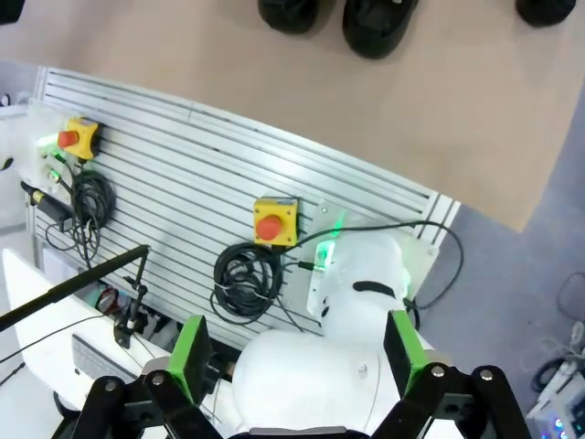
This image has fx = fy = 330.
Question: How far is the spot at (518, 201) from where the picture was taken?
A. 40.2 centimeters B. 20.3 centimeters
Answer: A

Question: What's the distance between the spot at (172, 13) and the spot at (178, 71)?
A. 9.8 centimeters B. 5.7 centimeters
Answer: A

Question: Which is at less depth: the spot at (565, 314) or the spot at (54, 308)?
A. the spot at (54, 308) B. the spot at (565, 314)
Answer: A

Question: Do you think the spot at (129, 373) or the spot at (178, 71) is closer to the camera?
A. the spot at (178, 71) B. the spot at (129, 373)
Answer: A

